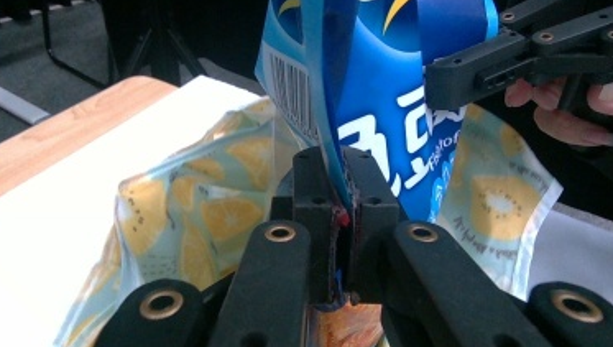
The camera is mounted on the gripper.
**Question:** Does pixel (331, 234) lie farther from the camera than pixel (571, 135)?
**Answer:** nope

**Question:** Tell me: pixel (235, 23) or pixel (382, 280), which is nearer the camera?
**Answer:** pixel (382, 280)

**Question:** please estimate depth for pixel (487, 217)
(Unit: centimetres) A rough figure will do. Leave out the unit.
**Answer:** 23

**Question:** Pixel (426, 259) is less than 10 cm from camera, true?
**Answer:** yep

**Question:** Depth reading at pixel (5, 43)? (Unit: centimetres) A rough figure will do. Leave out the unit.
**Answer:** 161

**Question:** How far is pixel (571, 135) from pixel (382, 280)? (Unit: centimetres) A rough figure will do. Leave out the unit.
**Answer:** 19

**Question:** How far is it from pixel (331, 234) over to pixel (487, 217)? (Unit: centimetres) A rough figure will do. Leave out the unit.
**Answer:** 18

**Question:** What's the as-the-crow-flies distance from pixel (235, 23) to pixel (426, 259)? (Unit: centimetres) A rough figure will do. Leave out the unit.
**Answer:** 137

